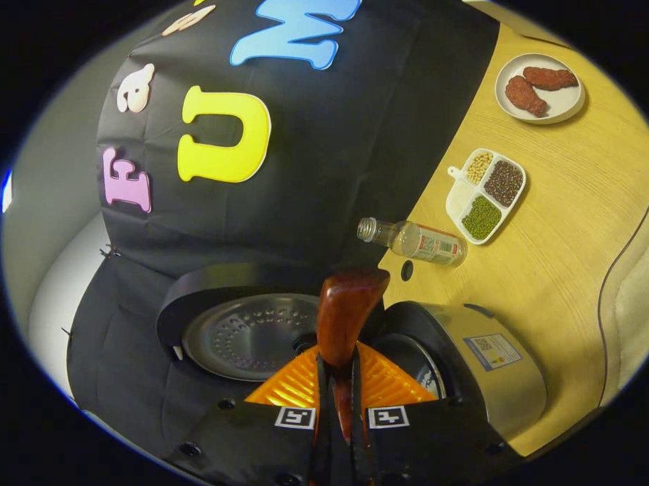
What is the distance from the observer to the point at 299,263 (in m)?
0.78

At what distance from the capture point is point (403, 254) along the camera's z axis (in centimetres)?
35.0

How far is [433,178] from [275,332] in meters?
0.55

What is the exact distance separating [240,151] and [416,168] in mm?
482

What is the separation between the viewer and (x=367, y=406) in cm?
6.9

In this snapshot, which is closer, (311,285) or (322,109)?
(311,285)

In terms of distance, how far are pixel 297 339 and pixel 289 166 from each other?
510mm

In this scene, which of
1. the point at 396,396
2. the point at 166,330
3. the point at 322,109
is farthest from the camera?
the point at 322,109

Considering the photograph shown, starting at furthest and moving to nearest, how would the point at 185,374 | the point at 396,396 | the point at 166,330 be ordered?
1. the point at 185,374
2. the point at 166,330
3. the point at 396,396

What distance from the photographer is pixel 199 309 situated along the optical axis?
0.16 meters

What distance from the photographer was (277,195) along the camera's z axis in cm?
64.4

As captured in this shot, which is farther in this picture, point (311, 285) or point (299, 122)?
point (299, 122)

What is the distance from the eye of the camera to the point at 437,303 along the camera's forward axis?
1.297 feet

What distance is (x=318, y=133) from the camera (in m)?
0.53

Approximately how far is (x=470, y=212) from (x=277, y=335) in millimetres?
377

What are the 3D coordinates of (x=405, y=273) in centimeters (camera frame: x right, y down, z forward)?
(20.7, 8.8, 56.1)

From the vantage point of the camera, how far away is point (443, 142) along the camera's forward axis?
0.49m

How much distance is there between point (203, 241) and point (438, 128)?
34.44 inches

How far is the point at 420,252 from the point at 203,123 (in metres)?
0.69

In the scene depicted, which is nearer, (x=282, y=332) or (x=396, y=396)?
(x=396, y=396)

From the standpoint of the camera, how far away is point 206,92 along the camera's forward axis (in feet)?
1.48

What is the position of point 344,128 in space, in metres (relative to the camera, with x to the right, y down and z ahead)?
(0.047, -0.332, 0.515)

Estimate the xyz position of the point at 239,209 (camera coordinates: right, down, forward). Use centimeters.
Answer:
(-26.8, -12.0, 68.1)
